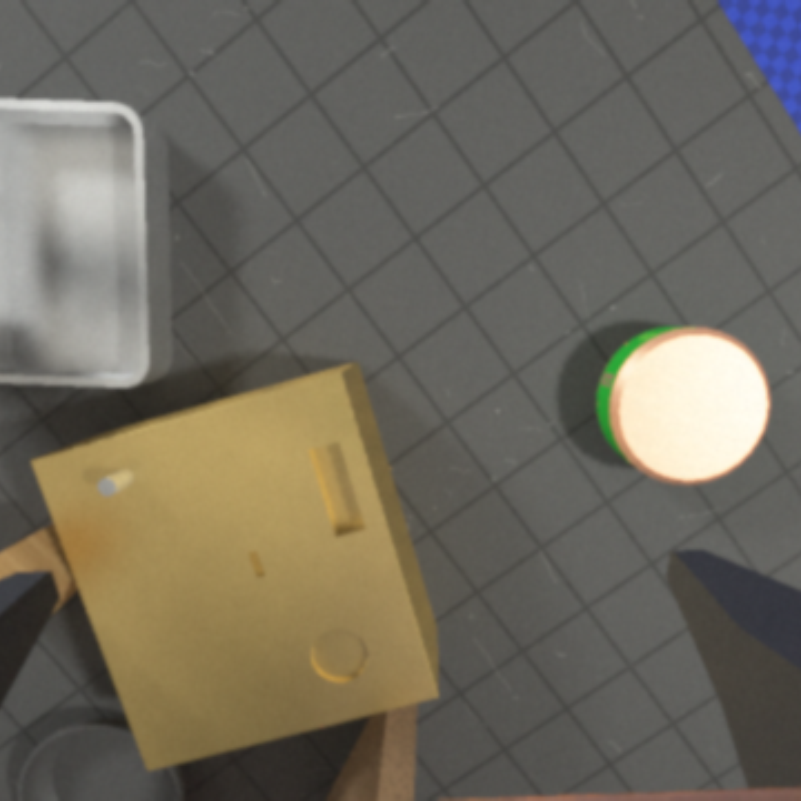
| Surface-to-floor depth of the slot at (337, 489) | 0.010 meters |
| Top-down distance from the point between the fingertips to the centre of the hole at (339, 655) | 0.131 meters |
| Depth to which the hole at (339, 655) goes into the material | 0.004 meters |
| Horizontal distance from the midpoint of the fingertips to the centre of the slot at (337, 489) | 0.052 meters |
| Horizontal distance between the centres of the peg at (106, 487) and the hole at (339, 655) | 0.137 meters |
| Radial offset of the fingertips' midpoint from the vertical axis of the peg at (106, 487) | 0.141 meters |
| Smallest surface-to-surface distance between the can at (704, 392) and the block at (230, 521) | 0.126 meters |
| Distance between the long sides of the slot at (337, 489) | 0.015 meters |
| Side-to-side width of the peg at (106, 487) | 0.008 meters |
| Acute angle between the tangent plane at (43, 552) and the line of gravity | 0 degrees |
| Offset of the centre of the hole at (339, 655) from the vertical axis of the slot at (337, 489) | 0.086 meters |
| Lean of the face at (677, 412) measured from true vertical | 90 degrees |
